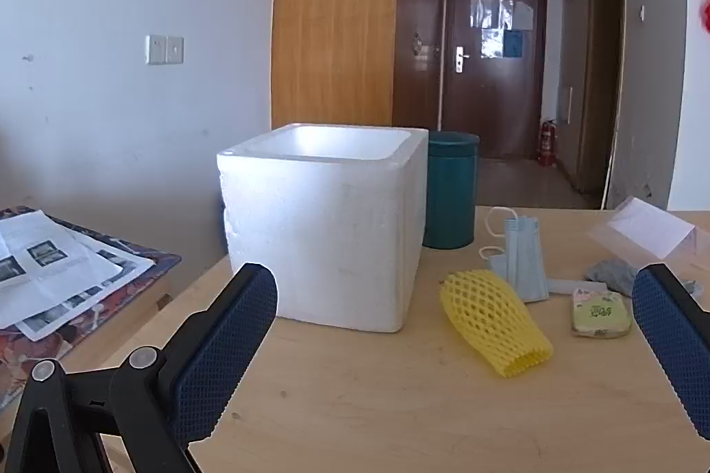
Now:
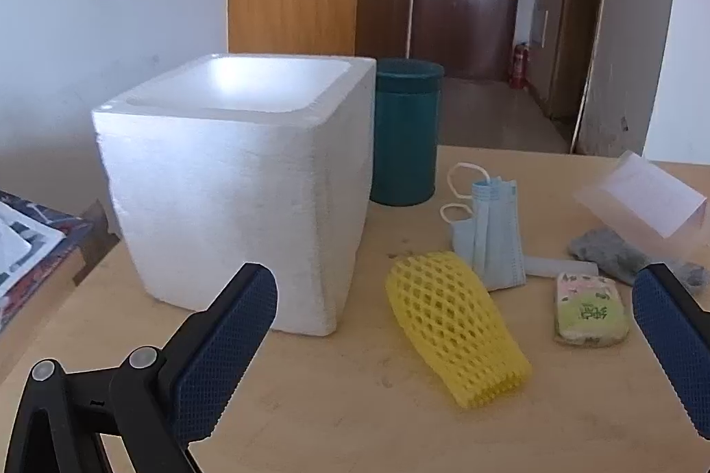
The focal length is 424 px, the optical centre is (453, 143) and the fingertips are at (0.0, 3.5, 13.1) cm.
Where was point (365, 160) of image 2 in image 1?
[421, 207]
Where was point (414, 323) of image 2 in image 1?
[462, 316]
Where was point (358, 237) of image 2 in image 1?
[415, 266]
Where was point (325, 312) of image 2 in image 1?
[396, 311]
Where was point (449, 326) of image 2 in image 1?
[489, 315]
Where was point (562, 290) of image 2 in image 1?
[577, 300]
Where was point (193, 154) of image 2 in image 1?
[306, 187]
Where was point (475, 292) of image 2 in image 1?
[508, 294]
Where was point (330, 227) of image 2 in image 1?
[403, 244]
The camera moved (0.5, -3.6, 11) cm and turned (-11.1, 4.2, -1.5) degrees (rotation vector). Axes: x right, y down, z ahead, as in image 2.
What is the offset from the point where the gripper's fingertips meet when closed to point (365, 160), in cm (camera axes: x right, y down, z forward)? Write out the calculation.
Match in image 1: (421, 207)
Lens distortion: small
With the camera's turn undone = (421, 207) rotated by (11.1, -4.2, 1.5) degrees = (389, 123)
Disparity in y = 123 - 160 = -37 px
Pixels from centre = 123 - 143 = -20 px
Depth = (focal length · move down - pixels from centre · move ahead) / disparity = (424 · (-3.6) - (-20) · 11) / (-37) = (-1526.4 - (-220)) / (-37) = -1306.4 / (-37) = 35.3 cm
Right of the camera = (x - centre x) · depth / focal length = (365 - 453) · 35.3 / 424 = -7.3 cm
Down from the camera = (y - centre y) · depth / focal length = (160 - 143) · 35.3 / 424 = 1.4 cm
From the fingertips = (right, down, depth) - fingertips = (-7.3, 1.4, 35.3) - (0.0, 3.5, 13.1) = (-7.3, -2.1, 22.2) cm
If I closed now, would that point be between the fingertips? no
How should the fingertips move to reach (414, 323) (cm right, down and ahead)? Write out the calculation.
Match in image 1: (462, 316)
Lens distortion: small
With the camera's turn undone = (462, 316) rotated by (11.1, -4.2, 1.5) degrees = (428, 226)
Disparity in y = 226 - 323 = -97 px
Pixels from centre = 226 - 143 = 83 px
Depth = (focal length · move down - pixels from centre · move ahead) / disparity = (424 · (-3.6) - 83 · 11) / (-97) = (-1526.4 - 913) / (-97) = -2439.4 / (-97) = 25.1 cm
Right of the camera ≈ -2.5 cm
Down from the camera ≈ 11.5 cm
From the fingertips = (right, down, depth) - fingertips = (-2.5, 11.5, 25.1) - (0.0, 3.5, 13.1) = (-2.5, 8.0, 12.0) cm
If I closed now, would that point be between the fingertips? no
